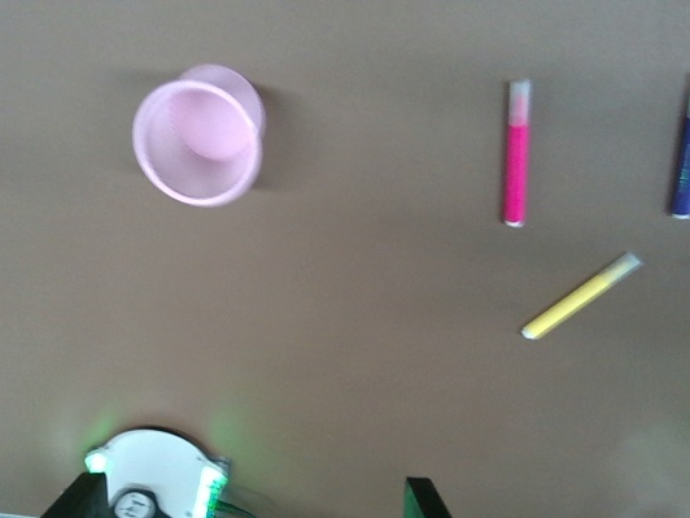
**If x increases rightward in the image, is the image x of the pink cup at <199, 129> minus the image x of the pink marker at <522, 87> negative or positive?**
negative

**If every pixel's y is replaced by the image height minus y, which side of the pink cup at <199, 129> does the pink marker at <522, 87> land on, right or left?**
right

